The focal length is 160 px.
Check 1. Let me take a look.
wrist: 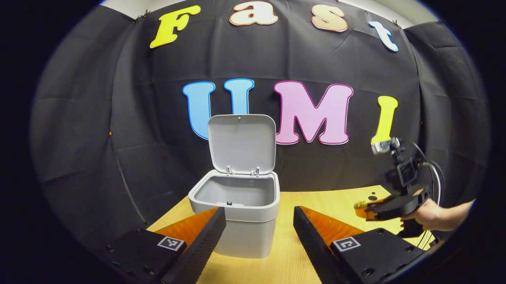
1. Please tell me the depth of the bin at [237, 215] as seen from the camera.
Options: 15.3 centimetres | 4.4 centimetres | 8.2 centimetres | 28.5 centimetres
28.5 centimetres
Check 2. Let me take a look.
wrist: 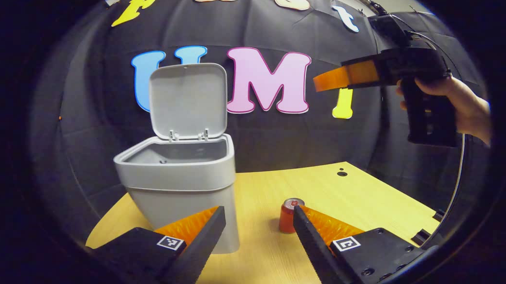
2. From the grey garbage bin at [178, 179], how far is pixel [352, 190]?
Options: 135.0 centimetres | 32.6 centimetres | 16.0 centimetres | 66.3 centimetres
66.3 centimetres
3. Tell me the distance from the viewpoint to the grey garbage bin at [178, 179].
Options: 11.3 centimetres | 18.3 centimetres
18.3 centimetres
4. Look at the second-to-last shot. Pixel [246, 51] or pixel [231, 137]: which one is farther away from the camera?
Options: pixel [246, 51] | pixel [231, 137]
pixel [246, 51]
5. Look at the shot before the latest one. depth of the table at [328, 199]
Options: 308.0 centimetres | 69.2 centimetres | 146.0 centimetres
69.2 centimetres
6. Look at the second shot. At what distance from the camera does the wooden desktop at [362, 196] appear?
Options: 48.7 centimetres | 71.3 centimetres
48.7 centimetres
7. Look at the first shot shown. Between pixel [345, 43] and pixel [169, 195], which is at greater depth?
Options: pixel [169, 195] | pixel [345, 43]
pixel [169, 195]
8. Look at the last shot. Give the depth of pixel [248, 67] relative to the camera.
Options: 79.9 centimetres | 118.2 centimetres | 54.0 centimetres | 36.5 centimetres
54.0 centimetres
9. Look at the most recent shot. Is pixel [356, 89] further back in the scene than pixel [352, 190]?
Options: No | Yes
Yes
